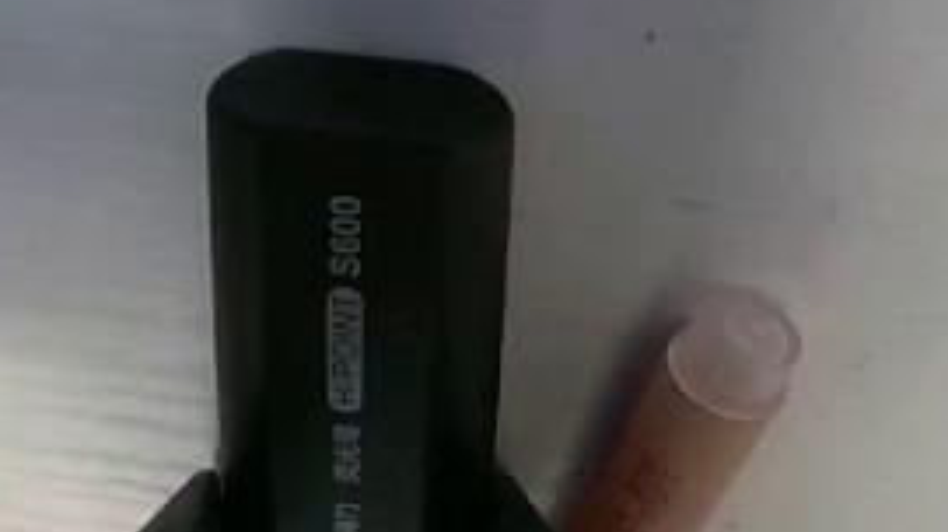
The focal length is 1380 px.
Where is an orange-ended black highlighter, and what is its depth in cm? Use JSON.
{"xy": [358, 169], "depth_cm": 10.7}
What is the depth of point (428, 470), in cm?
12.6
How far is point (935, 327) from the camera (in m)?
0.12
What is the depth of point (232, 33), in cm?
11.0
